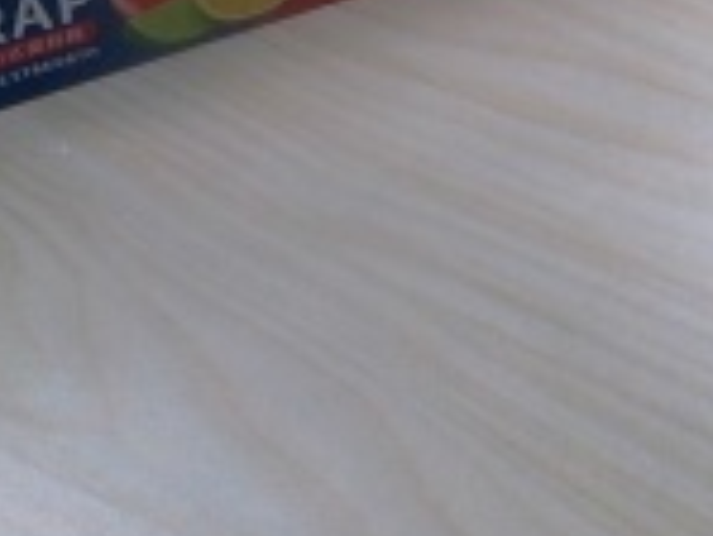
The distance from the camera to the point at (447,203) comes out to 21.1 centimeters.
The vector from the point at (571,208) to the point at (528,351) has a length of 3.7 centimeters.
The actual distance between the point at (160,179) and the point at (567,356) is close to 8.5 centimeters.
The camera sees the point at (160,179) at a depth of 20.7 centimeters.
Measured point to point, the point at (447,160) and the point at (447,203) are 1.2 centimeters apart.
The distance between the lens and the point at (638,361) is 19.2 centimeters.
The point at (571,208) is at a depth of 21.4 centimeters.
